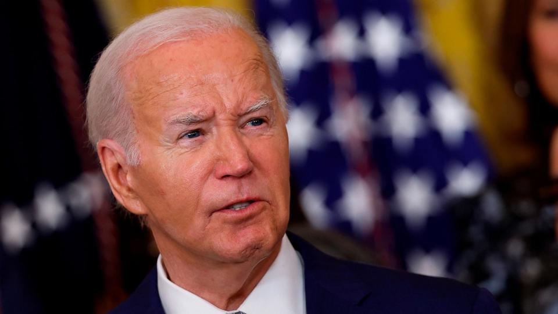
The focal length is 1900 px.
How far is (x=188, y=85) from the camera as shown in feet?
15.0

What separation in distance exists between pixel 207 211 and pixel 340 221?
13.5 ft

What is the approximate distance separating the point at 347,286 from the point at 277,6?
12.7 feet

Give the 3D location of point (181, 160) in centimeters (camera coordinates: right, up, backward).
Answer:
(-24, -1, -460)

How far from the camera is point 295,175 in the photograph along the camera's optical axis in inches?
342

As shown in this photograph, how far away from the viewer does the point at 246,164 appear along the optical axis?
14.7ft

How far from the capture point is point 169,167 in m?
4.64

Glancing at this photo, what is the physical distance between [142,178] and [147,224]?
18.4 inches

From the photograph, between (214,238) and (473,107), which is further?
(473,107)

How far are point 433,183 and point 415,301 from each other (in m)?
3.79

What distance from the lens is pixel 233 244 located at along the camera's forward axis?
450 centimetres

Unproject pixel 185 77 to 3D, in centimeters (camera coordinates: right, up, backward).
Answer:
(-23, 19, -458)

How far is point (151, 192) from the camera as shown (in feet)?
15.7

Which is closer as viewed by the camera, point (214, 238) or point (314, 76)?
point (214, 238)

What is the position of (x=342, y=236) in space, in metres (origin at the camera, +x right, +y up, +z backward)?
(0.24, -0.30, -7.10)

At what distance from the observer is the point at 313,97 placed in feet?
28.2

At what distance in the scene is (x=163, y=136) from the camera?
4.62m

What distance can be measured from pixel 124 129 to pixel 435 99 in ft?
12.8

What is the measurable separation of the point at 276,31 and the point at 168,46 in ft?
13.2

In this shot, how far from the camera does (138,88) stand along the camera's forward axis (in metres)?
4.70

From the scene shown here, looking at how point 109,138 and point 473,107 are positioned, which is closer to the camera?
point 109,138
